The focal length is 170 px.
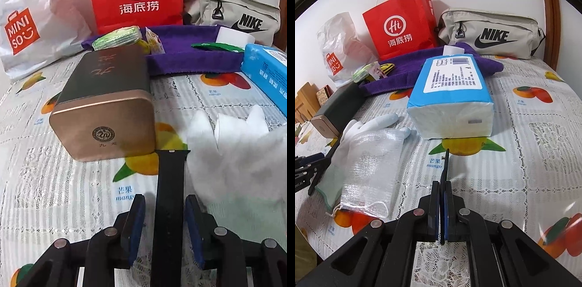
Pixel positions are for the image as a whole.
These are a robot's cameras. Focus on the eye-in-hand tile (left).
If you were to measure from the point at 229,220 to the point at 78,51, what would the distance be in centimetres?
45.0

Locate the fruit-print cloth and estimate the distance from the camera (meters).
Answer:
[31, 186], 0.141 meters

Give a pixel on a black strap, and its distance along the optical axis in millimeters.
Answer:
(169, 200), 120 millimeters

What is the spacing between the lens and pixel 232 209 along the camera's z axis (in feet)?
0.36

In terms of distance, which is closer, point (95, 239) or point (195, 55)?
point (95, 239)

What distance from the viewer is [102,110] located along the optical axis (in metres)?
0.11

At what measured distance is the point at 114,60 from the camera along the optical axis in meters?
0.15

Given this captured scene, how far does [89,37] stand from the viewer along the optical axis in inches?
14.38

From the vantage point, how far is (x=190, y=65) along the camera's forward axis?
22.0 cm

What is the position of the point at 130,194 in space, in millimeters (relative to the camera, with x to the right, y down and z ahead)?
(-11, 40, 129)

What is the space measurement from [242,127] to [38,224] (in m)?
0.20

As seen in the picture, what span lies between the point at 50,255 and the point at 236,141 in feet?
0.50

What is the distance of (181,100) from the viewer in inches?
7.83

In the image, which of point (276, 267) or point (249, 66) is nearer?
point (276, 267)

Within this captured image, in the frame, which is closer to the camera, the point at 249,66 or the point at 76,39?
the point at 249,66

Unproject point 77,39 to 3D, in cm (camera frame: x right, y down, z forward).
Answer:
(-16.9, -25.6, 33.5)

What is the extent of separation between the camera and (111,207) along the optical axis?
0.12 m

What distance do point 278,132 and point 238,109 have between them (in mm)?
71

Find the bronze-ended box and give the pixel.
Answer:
[105, 112]

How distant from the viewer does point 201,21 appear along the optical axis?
1.194ft
